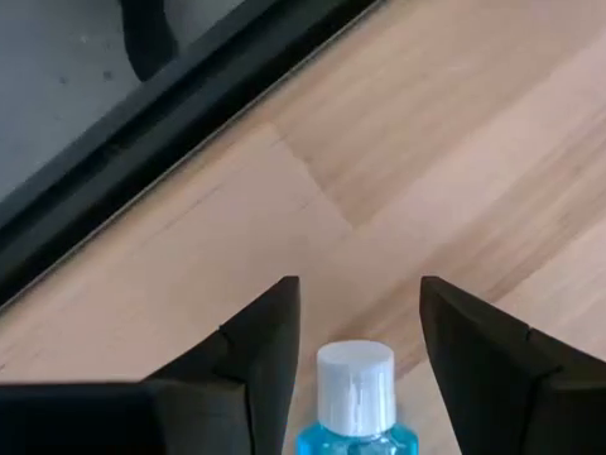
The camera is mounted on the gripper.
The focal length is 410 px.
- Can you tell how far pixel 338,272 is from the camera in mm? No need to be exact. Spell it out.
- One hundred thirty-four millimetres.
- For this image, determine the depth of the small blue bottle seen at 356,435. (Unit: mm) No need to be exact. Spell it out.
- One hundred fifteen millimetres.
- I need the actual distance from pixel 345,163 to the small blue bottle seen at 356,435, not the on-screen one. (Unit: mm) No need to be exact. Spell it out.
- Eighty-two millimetres.
- How far away does pixel 527,204 sit from the point where this was shot in mm? No need to be exact. Spell it out.
- One hundred twenty-nine millimetres.
- What depth does the camera see pixel 316,84 at in mm? No need to be exact. Spell it out.
- One hundred thirty-four millimetres.
